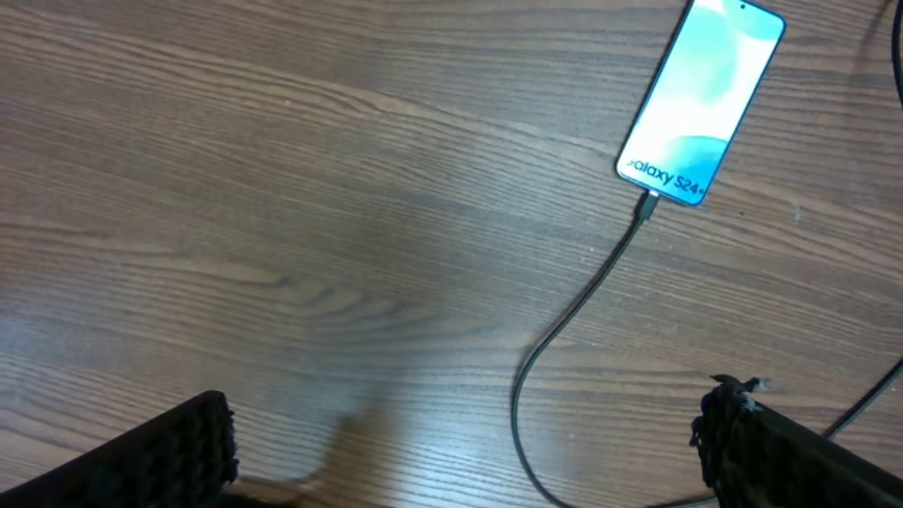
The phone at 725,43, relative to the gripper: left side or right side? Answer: right
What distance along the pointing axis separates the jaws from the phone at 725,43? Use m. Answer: 0.315
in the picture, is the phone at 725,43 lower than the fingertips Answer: no
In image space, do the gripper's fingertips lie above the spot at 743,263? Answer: no
